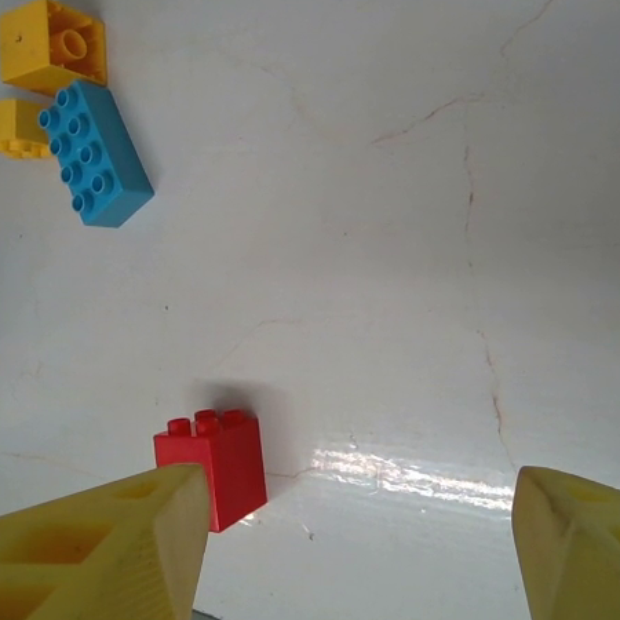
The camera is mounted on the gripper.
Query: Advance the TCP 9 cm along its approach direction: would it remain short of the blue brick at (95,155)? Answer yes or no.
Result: Yes
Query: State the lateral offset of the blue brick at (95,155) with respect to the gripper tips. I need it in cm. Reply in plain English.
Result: That's 12.2 cm left.
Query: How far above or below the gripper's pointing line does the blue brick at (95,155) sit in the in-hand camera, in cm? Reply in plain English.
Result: It's 2.0 cm up.
